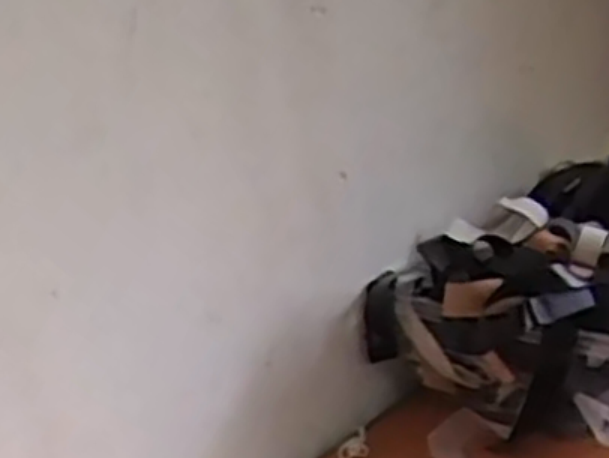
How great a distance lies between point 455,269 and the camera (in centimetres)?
72.2

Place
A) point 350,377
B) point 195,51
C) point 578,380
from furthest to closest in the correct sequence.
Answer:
point 350,377, point 578,380, point 195,51

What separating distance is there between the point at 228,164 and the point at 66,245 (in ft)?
0.45

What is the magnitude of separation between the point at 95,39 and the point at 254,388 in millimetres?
285

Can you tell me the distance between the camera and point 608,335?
2.245 ft

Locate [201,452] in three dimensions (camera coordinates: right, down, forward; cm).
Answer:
(-7.3, 16.0, 72.4)

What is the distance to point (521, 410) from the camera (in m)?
0.77

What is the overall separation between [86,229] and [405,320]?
29.2 cm

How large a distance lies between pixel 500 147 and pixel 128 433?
0.41 m

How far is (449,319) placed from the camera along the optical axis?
0.74 meters

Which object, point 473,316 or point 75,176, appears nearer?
point 75,176

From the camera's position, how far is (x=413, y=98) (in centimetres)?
80.2

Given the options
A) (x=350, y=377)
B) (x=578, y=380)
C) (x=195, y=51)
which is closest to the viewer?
(x=195, y=51)

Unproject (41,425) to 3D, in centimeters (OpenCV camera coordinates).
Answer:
(-15.9, 11.9, 61.7)

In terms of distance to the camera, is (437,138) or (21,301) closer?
(21,301)

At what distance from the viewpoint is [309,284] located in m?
0.78

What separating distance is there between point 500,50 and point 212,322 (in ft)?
1.16

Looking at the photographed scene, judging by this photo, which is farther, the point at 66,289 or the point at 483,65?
the point at 483,65

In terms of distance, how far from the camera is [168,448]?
697mm

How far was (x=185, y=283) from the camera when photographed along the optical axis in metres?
0.68

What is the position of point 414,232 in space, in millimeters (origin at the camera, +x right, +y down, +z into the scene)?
(89, 2, 816)

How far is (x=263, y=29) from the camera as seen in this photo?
70.0 centimetres

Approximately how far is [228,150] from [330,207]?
0.12 metres
